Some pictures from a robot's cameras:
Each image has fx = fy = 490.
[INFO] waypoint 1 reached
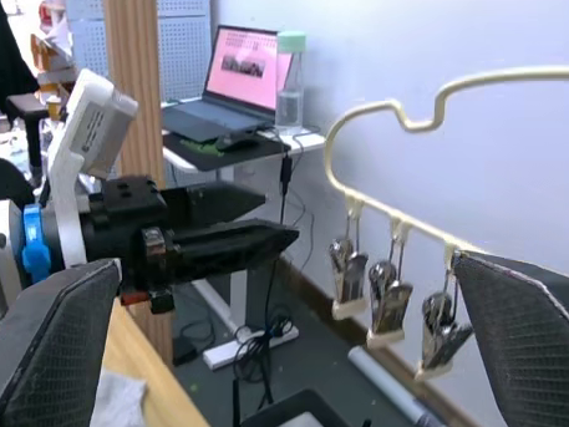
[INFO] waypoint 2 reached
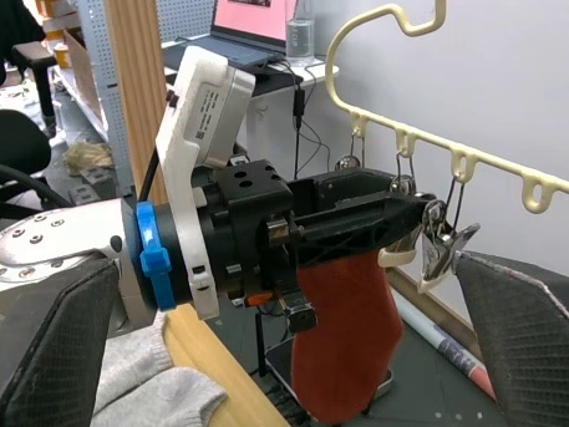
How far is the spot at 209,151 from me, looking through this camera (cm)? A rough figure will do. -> About 21 cm from the camera.
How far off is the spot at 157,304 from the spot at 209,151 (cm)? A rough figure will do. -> roughly 7 cm
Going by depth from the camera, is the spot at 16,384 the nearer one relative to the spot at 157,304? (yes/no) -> yes
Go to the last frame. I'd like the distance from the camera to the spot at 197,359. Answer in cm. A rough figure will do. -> I'd estimate 44 cm.
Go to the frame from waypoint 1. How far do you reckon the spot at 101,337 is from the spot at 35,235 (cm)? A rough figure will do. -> Estimated: 14 cm.
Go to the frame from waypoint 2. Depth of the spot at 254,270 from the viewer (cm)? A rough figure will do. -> Roughly 22 cm.
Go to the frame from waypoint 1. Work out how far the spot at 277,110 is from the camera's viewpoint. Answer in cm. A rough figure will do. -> 138 cm or so.
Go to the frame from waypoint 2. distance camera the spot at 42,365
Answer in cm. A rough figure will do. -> Close to 7 cm.
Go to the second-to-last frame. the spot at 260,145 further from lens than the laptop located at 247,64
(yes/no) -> no
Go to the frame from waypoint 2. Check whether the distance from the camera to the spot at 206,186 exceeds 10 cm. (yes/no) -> yes
